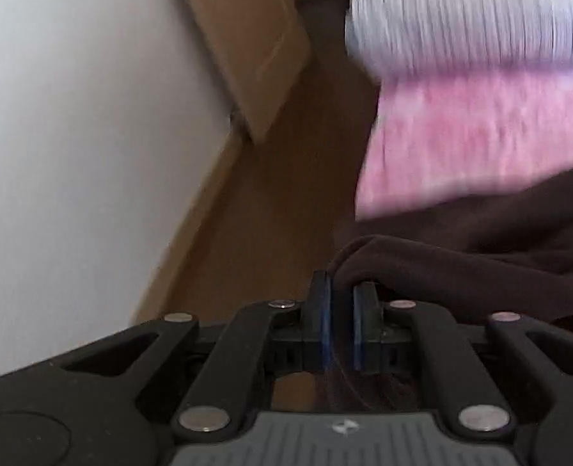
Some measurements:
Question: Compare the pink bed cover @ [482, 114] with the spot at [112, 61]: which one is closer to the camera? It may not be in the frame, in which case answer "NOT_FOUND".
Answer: The pink bed cover @ [482, 114]

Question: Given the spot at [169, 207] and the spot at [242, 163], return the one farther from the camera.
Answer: The spot at [242, 163]

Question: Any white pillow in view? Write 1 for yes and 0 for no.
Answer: 1

